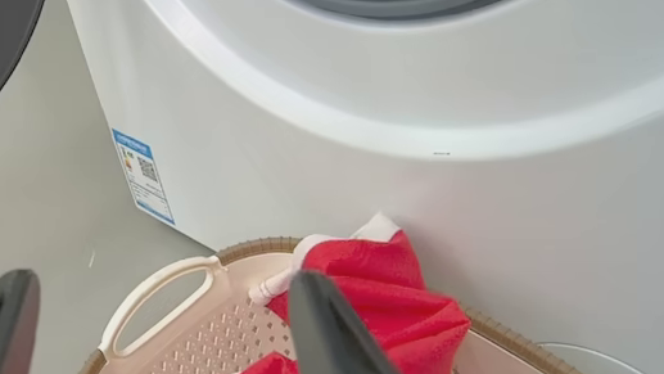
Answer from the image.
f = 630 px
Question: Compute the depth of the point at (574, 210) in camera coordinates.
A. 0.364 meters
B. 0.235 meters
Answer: A.

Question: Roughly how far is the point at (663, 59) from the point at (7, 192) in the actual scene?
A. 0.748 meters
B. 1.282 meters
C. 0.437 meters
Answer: A.

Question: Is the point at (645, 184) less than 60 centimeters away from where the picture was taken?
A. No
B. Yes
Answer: B.

